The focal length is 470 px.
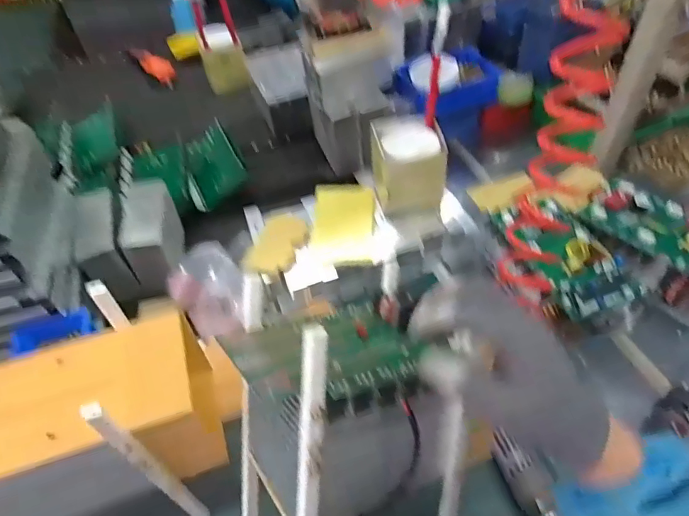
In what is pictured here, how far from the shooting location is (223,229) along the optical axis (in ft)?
3.360

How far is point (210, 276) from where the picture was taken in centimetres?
73.1

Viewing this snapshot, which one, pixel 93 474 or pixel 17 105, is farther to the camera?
pixel 17 105

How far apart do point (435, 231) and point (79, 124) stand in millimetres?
931

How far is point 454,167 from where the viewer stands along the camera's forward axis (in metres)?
1.188

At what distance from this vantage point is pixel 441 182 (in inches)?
30.12

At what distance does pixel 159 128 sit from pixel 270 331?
3.795 feet

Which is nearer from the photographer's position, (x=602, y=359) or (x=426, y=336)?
(x=426, y=336)

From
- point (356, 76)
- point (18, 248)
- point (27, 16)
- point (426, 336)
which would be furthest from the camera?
point (27, 16)

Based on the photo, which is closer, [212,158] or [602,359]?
[602,359]

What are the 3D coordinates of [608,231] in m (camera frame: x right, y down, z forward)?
(0.416, -0.041, 0.717)

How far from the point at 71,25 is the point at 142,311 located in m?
1.886

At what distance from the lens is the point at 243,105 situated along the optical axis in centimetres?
146.1

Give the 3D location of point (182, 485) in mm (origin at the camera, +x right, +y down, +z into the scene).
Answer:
(-169, 240, 500)

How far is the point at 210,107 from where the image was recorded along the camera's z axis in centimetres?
150.9

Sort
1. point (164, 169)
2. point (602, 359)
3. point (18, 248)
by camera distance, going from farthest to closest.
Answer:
point (164, 169)
point (602, 359)
point (18, 248)

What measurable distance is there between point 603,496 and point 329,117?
78.6cm

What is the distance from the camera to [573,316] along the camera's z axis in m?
0.619

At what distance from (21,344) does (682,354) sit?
3.060ft

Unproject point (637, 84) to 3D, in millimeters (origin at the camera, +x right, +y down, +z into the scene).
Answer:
(499, -294, 776)

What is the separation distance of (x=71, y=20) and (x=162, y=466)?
2.219 m

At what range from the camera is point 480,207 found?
0.794 metres

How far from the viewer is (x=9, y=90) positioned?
1261 mm
